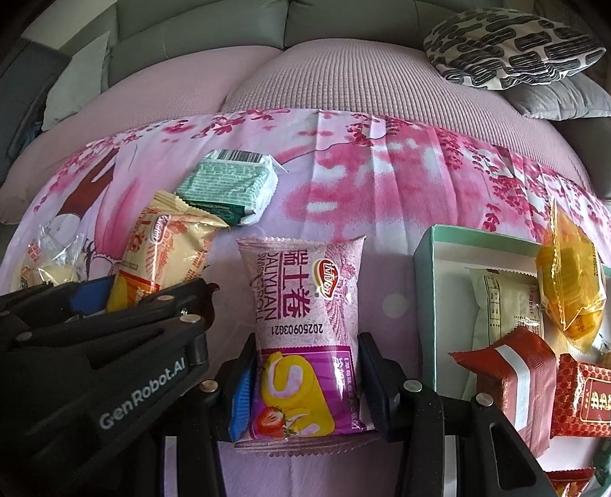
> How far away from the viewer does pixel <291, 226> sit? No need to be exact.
0.16 m
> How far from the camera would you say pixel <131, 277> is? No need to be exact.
0.10 m
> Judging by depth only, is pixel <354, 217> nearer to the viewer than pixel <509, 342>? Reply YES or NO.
NO
